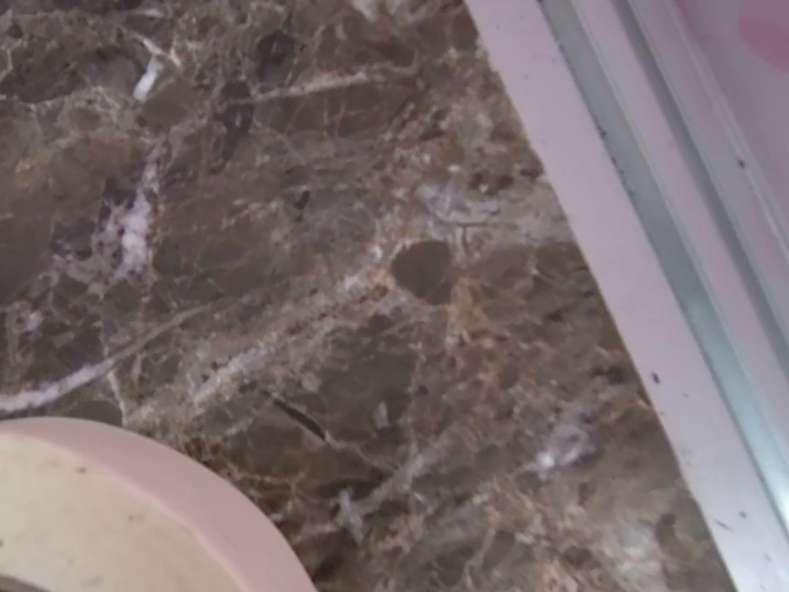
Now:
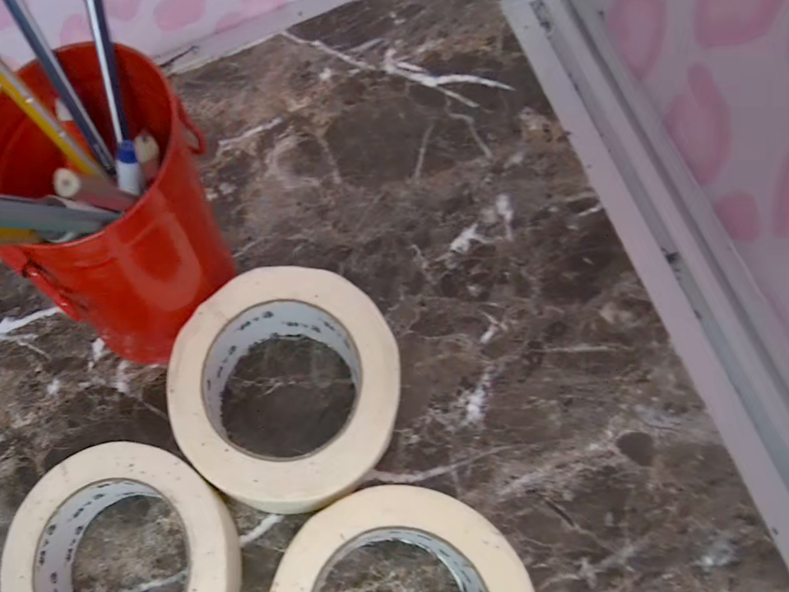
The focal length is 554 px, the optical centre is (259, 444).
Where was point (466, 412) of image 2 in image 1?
[122, 250]
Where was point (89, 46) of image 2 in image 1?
out of view
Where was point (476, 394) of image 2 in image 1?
[137, 212]
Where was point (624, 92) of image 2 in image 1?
out of view
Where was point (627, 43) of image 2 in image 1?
out of view
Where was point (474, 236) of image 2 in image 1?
out of view
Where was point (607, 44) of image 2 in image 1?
out of view
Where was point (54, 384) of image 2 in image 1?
out of view
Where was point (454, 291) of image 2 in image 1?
out of view
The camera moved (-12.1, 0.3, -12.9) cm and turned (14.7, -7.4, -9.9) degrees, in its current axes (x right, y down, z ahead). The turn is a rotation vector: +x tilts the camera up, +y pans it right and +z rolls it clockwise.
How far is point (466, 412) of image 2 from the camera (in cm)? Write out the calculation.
In image 1: (122, 250)
Lens distortion: small, but non-square pixels can throw off triangulation
Depth by eye ≈ 29.0 cm
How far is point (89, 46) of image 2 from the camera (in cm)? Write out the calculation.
In image 1: out of view, so can't triangulate
Depth by eye ≈ 23.6 cm
